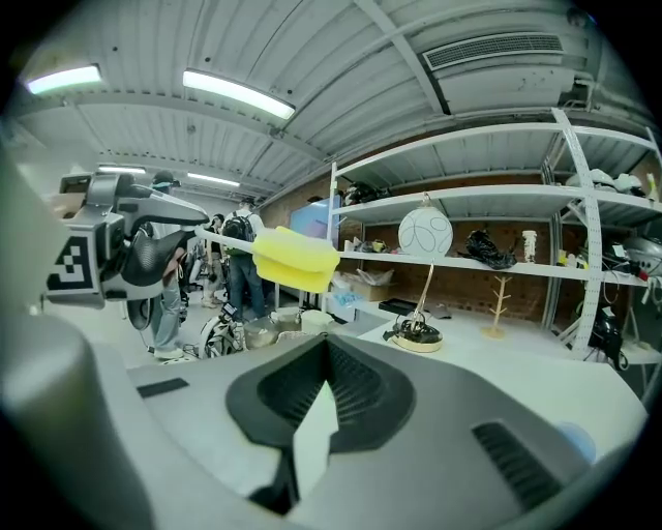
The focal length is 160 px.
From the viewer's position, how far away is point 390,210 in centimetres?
129.8

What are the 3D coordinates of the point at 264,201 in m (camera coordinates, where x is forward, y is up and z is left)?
(5.001, 2.025, 2.255)

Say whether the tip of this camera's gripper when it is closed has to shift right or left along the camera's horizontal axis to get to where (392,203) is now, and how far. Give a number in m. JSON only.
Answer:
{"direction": "right", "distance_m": 0.482}

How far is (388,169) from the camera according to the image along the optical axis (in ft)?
4.434

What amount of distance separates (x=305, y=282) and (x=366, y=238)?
76.42 inches

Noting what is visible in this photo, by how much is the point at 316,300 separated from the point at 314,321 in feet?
3.008

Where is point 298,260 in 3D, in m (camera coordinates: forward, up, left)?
(0.151, -0.001, 0.030)

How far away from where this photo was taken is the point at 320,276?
0.546ft

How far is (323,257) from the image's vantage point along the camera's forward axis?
156 millimetres

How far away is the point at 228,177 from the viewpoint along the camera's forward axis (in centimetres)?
330.9

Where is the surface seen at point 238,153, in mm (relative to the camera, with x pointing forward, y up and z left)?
(2621, 2218, 1901)

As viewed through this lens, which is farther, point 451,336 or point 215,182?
point 215,182

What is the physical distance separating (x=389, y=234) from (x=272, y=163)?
3.026 metres

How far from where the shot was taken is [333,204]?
1.604m

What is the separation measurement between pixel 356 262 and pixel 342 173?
3.791 feet

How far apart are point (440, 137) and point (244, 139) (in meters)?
3.004

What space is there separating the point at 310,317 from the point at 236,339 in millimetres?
807

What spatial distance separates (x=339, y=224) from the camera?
1.730 metres

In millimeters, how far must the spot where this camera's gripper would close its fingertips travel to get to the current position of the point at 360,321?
2006

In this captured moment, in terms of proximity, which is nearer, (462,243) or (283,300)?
(462,243)

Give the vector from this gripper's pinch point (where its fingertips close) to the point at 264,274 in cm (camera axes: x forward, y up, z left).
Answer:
(5.3, 3.7, 6.3)

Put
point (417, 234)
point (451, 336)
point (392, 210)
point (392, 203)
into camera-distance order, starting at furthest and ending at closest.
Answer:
point (392, 210) > point (392, 203) > point (451, 336) > point (417, 234)

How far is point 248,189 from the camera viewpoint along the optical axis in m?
4.322

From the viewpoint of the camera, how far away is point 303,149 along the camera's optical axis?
2378 mm

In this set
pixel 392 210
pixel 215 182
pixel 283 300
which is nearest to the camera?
pixel 392 210

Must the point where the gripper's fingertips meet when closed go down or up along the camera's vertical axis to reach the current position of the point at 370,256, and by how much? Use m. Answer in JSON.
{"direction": "up", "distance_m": 0.082}

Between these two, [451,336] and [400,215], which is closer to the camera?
[451,336]
